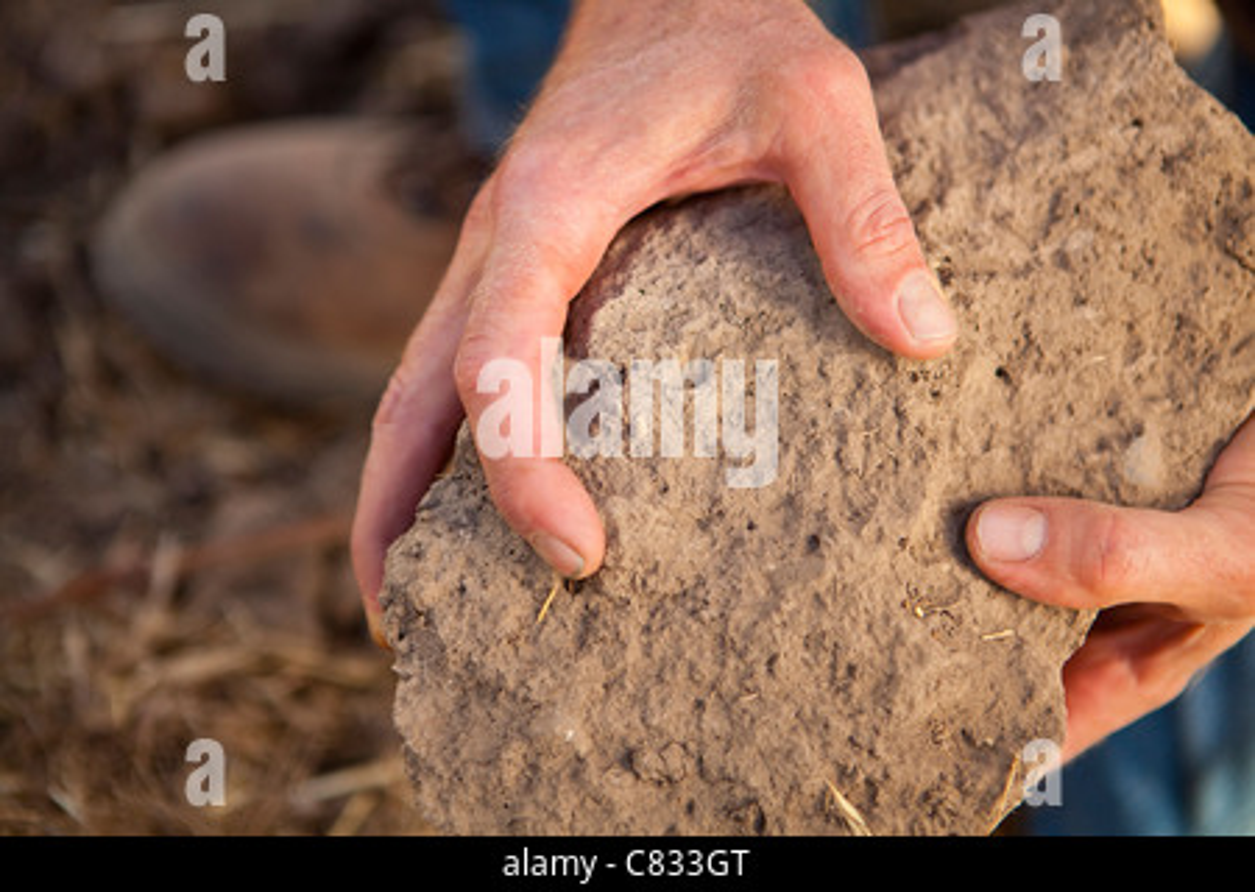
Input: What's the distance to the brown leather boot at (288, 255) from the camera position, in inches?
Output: about 29.7in
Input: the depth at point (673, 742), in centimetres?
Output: about 39.2cm
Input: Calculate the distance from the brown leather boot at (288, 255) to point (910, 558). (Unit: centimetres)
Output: about 42.8cm
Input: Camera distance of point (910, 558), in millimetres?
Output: about 390mm
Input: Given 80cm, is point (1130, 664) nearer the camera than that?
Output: yep
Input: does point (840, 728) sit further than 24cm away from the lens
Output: yep
